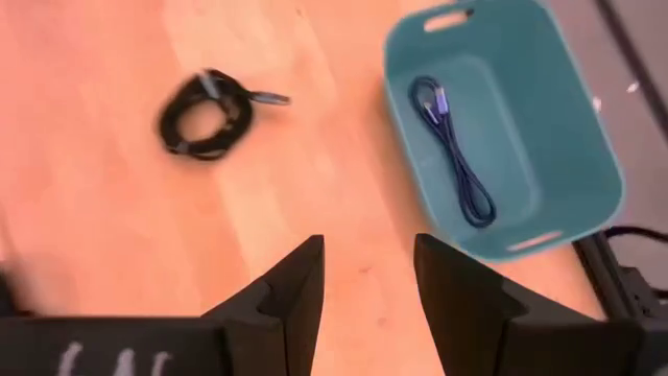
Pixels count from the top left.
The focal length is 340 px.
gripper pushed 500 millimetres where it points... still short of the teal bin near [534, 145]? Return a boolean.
False

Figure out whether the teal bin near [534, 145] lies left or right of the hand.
Right.

